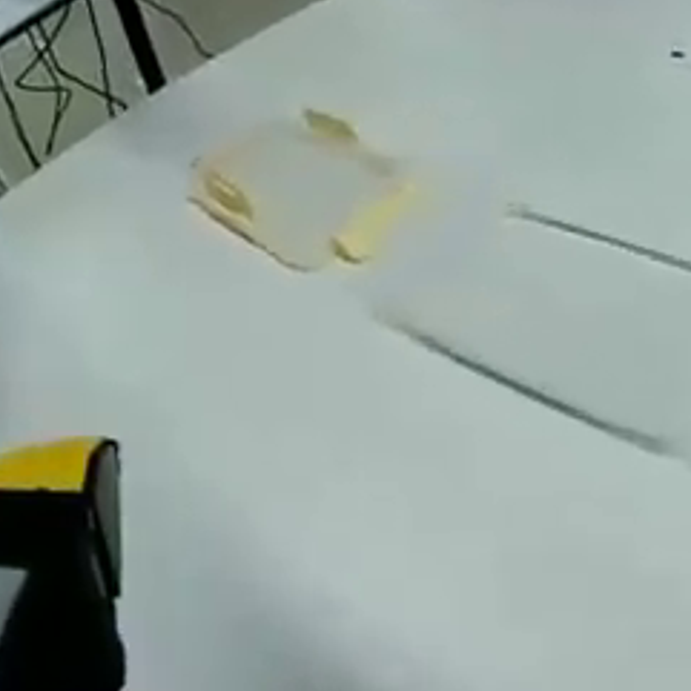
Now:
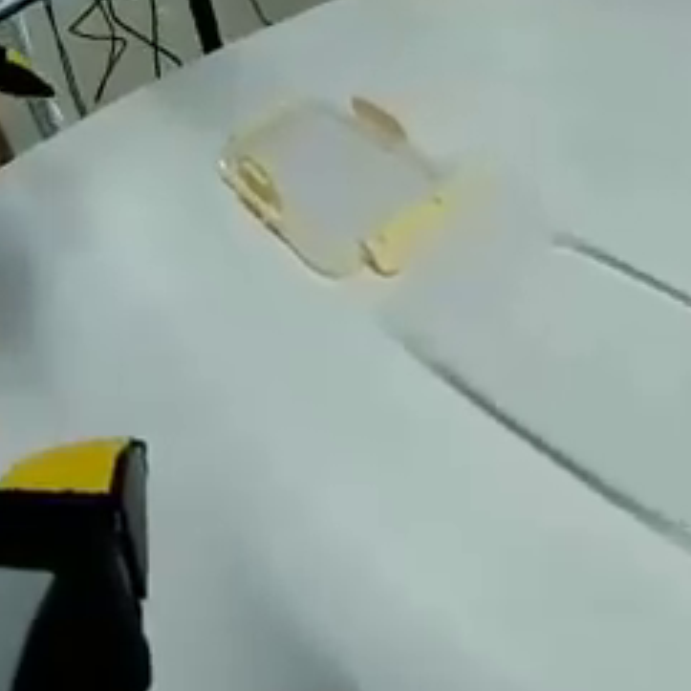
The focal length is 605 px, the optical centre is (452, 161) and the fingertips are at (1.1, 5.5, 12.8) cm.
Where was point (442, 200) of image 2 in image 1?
[401, 191]
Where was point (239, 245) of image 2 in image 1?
[214, 256]
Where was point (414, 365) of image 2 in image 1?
[394, 338]
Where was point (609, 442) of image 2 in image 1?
[582, 376]
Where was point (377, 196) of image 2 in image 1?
[339, 195]
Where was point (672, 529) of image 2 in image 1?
[650, 440]
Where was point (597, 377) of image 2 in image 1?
[563, 323]
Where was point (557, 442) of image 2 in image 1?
[537, 384]
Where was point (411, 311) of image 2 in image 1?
[385, 290]
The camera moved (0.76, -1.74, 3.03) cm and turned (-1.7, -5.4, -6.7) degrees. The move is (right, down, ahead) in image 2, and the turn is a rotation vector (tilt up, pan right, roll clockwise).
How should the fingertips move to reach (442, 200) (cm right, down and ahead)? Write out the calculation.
Match in image 1: (401, 191)
Lens distortion: small
Without the rotation = (401, 191) rotated by (1.7, 5.4, 6.7) degrees = (456, 170)
Shift in y = 170 - 200 = -30 px
Pixels from centre = 170 - 161 = 9 px
Depth = (focal length * move down - pixels from centre * move ahead) / shift = (605 * (-1.74) - 9 * 3.03) / (-30) = (-1052.7 - 27.27) / (-30) = -1079.97 / (-30) = 36.0 cm
Right of the camera = (x - centre x) * depth / focal length = (442 - 452) * 36.0 / 605 = -0.6 cm
Down from the camera = (y - centre y) * depth / focal length = (200 - 161) * 36.0 / 605 = 2.3 cm
From the fingertips = (right, down, depth) - fingertips = (-0.6, 2.3, 36.0) - (1.1, 5.5, 12.8) = (-1.7, -3.2, 23.2) cm
Would closing now pinch that exact spot? no
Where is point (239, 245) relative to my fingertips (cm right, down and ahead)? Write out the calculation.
Match in image 1: (214, 256)
Lens distortion: significant, but it mostly cancels in the depth
Without the rotation = (214, 256) rotated by (1.7, 5.4, 6.7) degrees = (270, 211)
Shift in y = 211 - 245 = -34 px
Pixels from centre = 211 - 161 = 50 px
Depth = (focal length * move down - pixels from centre * move ahead) / shift = (605 * (-1.74) - 50 * 3.03) / (-34) = (-1052.7 - 151.5) / (-34) = -1204.2 / (-34) = 35.4 cm
Right of the camera: about -13.1 cm
Down from the camera: about 5.2 cm
From the fingertips = (right, down, depth) - fingertips = (-13.1, 5.2, 35.4) - (1.1, 5.5, 12.8) = (-14.2, -0.3, 22.6) cm
Would closing now pinch that exact spot? no
